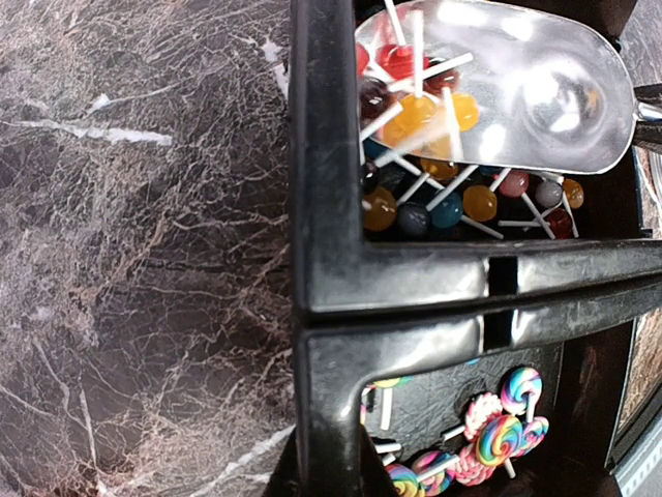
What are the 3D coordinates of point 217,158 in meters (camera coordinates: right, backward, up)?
(-0.042, -0.136, 0.037)

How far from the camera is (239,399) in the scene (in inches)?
5.59

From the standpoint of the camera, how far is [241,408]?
0.14 m

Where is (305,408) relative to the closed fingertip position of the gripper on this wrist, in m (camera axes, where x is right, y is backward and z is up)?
(-0.005, 0.043, 0.030)

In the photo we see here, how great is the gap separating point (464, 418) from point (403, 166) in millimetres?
113

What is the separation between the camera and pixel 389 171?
0.411 feet

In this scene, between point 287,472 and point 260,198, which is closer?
point 287,472

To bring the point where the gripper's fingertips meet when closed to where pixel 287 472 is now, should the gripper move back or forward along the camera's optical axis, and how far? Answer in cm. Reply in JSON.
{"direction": "back", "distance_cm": 2.7}

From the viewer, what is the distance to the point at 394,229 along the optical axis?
0.402ft

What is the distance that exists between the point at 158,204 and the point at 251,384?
8.5 cm

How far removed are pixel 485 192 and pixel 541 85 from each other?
50 mm

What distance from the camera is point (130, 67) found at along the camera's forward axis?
128mm

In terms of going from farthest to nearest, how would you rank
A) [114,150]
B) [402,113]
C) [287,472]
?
[114,150] → [402,113] → [287,472]

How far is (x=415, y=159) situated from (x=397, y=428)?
0.354 ft

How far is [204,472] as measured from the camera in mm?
141

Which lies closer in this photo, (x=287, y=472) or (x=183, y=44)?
(x=287, y=472)

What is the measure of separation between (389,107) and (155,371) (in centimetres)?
13.9

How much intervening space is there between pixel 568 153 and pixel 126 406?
0.21m

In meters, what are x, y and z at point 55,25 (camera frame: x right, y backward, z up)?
(-0.135, -0.119, 0.113)

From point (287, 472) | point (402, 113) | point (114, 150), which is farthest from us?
point (114, 150)

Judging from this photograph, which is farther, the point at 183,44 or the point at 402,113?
the point at 183,44

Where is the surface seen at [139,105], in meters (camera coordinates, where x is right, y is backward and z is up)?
(-0.078, -0.130, 0.062)

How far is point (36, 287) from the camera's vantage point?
0.13 meters

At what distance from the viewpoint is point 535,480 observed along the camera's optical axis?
5.43 inches

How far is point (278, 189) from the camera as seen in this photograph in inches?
5.52

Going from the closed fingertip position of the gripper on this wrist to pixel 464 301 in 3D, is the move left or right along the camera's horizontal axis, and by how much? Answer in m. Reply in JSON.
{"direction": "right", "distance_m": 0.020}

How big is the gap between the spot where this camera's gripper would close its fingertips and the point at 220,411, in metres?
0.07
